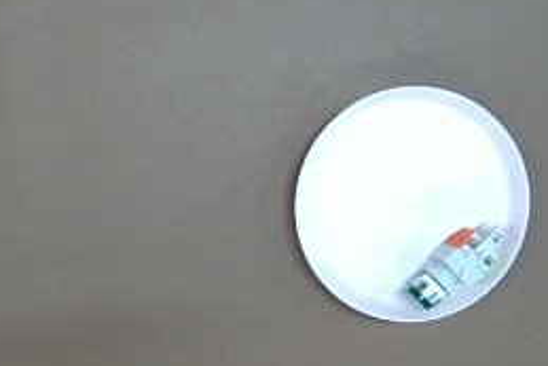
Edge to edge, how wide is the white plate at pixel column 411, row 166?
=> Approximately 18.4 cm.
